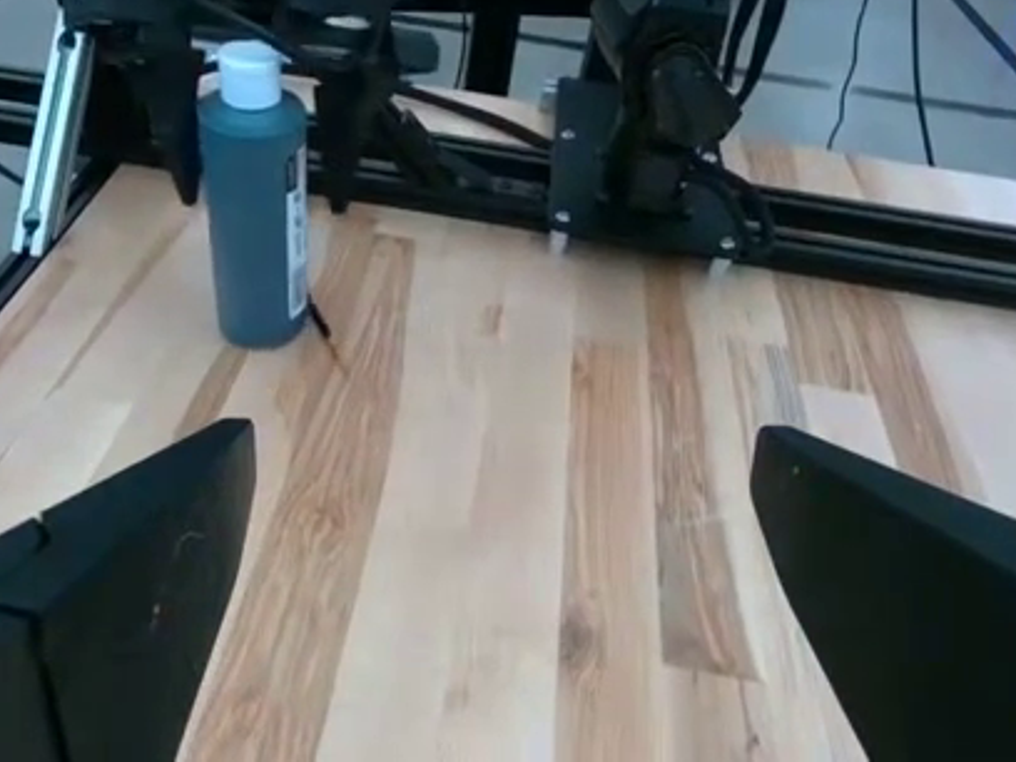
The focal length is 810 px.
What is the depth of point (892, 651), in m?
0.080
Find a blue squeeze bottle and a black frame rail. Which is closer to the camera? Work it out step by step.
Blue squeeze bottle: at (257, 240), depth ≈ 40.6 cm
Black frame rail: at (830, 240), depth ≈ 55.3 cm
Depths: 40.6 < 55.3
Answer: blue squeeze bottle
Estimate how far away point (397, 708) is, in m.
0.313
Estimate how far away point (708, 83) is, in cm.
45.7
